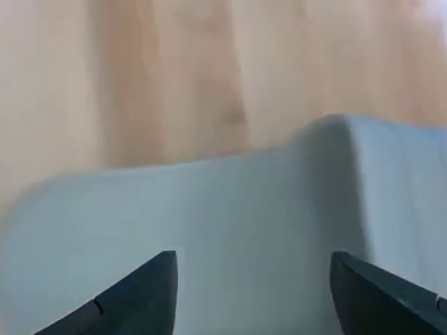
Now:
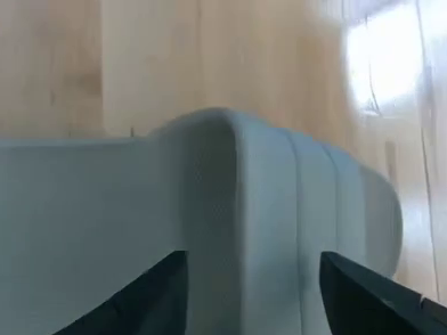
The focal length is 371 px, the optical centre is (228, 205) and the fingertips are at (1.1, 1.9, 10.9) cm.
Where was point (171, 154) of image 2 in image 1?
[302, 160]
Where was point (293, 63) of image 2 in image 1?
[398, 61]
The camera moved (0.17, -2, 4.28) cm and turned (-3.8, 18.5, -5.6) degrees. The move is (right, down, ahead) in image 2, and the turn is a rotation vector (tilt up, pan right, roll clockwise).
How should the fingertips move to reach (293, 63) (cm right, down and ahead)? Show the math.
In image 1: (398, 61)
Lens distortion: small, but the parallax is too slight for a reliable depth
Estimated depth ≈ 20.1 cm
Right of the camera = (x - centre x) × depth / focal length = (293 - 228) × 20.1 / 371 = 3.5 cm
Down from the camera = (y - centre y) × depth / focal length = (63 - 205) × 20.1 / 371 = -7.7 cm
Offset = (right, down, depth) - fingertips = (3.5, -7.7, 20.1) - (1.1, 1.9, 10.9) = (2.4, -9.6, 9.2) cm
If I closed now, would that point be between the fingertips? no
